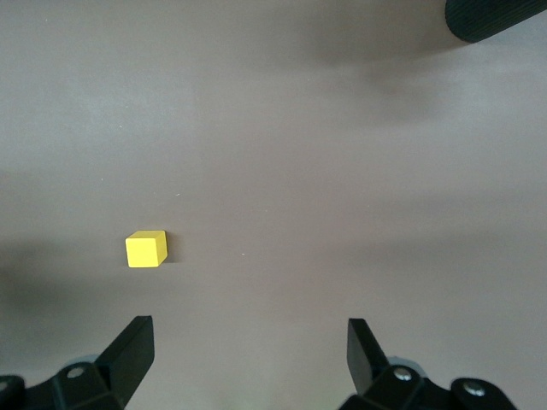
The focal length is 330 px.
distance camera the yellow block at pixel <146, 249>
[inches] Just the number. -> 20.8
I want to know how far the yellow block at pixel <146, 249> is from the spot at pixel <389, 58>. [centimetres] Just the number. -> 48.9
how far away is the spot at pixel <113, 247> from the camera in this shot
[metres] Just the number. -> 0.581
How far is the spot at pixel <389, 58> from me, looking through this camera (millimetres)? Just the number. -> 516
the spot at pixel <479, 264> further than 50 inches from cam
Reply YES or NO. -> NO.
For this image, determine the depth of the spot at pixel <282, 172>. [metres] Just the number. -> 0.552
